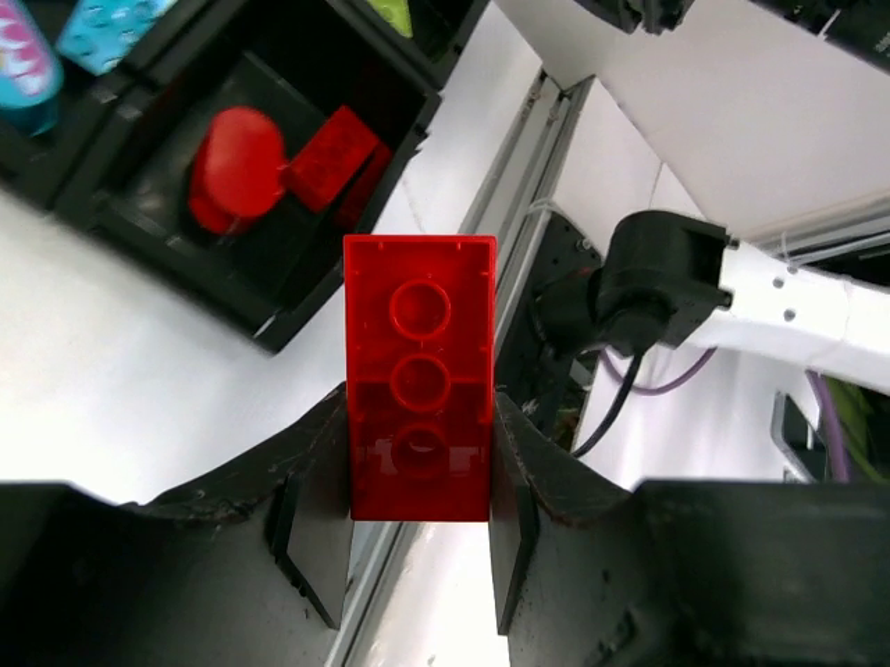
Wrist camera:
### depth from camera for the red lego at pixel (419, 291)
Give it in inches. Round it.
5 in

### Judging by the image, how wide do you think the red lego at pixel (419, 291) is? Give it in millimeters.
31 mm

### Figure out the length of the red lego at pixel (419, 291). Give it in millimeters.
63 mm

